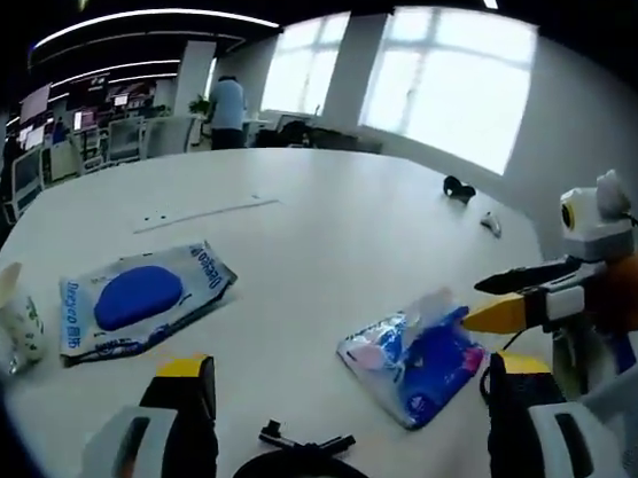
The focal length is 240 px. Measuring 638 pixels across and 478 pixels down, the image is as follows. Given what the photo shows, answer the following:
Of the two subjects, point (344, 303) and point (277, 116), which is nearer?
point (344, 303)

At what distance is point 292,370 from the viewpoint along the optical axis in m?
0.180

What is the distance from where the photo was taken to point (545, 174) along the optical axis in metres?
1.375

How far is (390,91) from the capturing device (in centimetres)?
231.8

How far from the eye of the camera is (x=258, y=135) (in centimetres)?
254.1

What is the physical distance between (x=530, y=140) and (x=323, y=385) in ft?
8.028

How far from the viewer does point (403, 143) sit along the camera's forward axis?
2365mm

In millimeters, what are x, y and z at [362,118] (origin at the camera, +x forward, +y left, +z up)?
(2640, -483, 1458)

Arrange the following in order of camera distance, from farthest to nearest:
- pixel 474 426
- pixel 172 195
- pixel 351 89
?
pixel 351 89 > pixel 172 195 > pixel 474 426

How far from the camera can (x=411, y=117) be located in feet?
7.359

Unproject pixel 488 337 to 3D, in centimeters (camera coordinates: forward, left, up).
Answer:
(23.6, -21.5, -12.4)

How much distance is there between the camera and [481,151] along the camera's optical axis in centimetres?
180.5

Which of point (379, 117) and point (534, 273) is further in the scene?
point (379, 117)

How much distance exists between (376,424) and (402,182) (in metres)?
0.886

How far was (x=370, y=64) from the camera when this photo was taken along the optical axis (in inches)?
92.15

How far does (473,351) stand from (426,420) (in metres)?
0.100

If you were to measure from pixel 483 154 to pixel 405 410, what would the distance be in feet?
7.866

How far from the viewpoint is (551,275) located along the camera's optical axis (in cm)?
15.8

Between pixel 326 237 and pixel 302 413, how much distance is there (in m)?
0.279

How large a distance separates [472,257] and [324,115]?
3115 millimetres

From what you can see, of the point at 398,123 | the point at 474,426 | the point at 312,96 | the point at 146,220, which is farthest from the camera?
the point at 312,96

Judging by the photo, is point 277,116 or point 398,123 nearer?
point 398,123

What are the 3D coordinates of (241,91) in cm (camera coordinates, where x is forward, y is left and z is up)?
(249.1, 99.5, 182.7)
